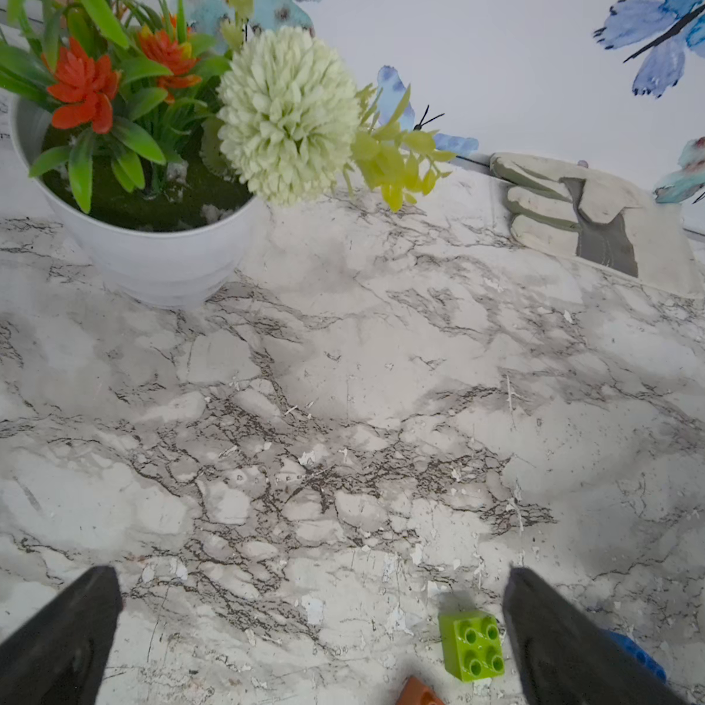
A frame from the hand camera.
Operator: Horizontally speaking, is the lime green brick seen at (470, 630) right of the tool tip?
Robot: yes
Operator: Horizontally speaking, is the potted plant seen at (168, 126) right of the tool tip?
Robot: no
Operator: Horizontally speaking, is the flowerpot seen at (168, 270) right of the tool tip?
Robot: no
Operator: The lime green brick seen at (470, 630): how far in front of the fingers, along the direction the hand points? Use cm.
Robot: Projected onto the approach axis, the distance from the fingertips to the lime green brick seen at (470, 630) comes to 9.2cm.
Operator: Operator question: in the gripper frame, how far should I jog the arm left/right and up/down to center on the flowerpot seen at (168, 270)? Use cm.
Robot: The alignment correction needed for the flowerpot seen at (168, 270) in gripper coordinates is 7.5cm to the left and 3.1cm up.
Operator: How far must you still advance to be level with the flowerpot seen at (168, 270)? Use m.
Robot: The forward distance from the fingertips along the gripper's pointing direction to the flowerpot seen at (168, 270) is 0.152m.
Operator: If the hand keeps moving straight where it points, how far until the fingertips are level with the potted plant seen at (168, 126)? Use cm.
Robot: The fingertips would draw level with the potted plant seen at (168, 126) after a forward move of 14.2cm.
